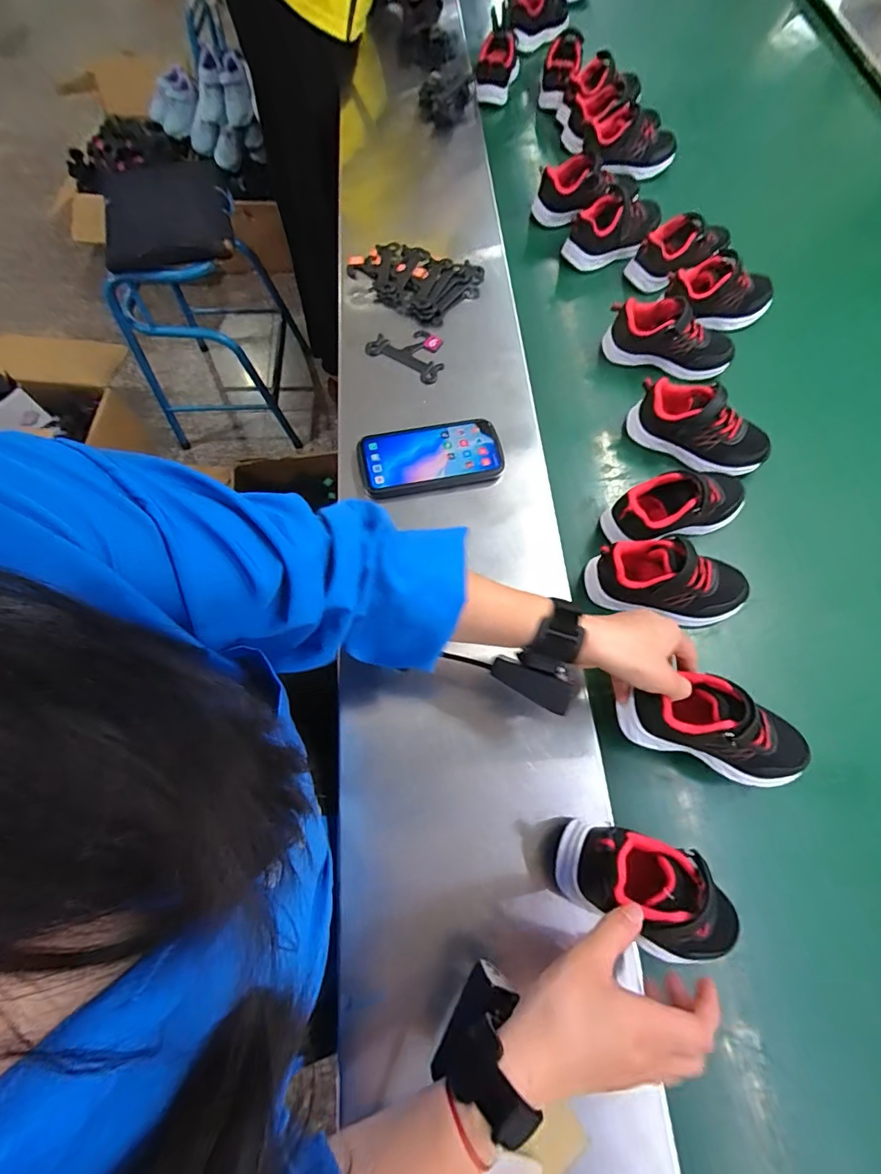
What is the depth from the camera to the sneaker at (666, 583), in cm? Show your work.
Edge pixels: (588, 562), (747, 598)
Real span across the view ≈ 17.2 cm
Span in the image = √((747 − 588)² + (598 − 562)²) = 163 px
Focal length ≈ 480 px
Depth = focal length × real span ÷ span in the image = 480 × 17.2 ÷ 163 = 50.7 cm
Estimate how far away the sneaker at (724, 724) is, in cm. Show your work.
Edge pixels: (617, 700), (805, 770)
Real span across the view ≈ 17.1 cm
Span in the image = √((805 − 617)² + (770 − 700)²) = 201 px
Depth = focal length × real span ÷ span in the image = 480 × 17.1 ÷ 201 = 40.8 cm
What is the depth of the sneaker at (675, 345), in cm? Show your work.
Edge pixels: (606, 329), (733, 356)
Real span across the view ≈ 16.9 cm
Span in the image = √((733 − 606)² + (356 − 329)²) = 130 px
Depth = focal length × real span ÷ span in the image = 480 × 16.9 ÷ 130 = 62.4 cm
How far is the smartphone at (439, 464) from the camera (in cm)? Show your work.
Edge pixels: (359, 471), (502, 448)
Real span across the view ≈ 16.9 cm
Span in the image = √((502 − 359)² + (471 − 448)²) = 145 px
Depth = focal length × real span ÷ span in the image = 480 × 16.9 ÷ 145 = 55.9 cm
